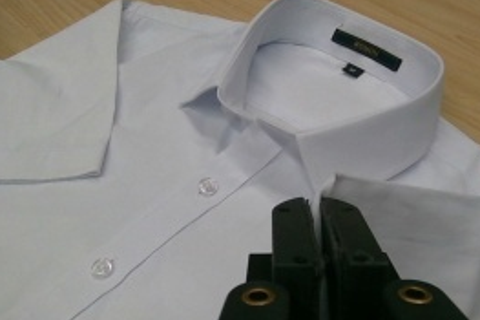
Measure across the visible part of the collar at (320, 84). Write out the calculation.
True size: about 14.4 cm
Edge pixels: (244, 35), (424, 152)
Size in pixels = sqrt((424 - 244)^2 + (152 - 35)^2) = 215 px
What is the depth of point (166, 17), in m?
0.341
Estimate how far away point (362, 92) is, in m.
0.286
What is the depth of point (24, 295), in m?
0.206
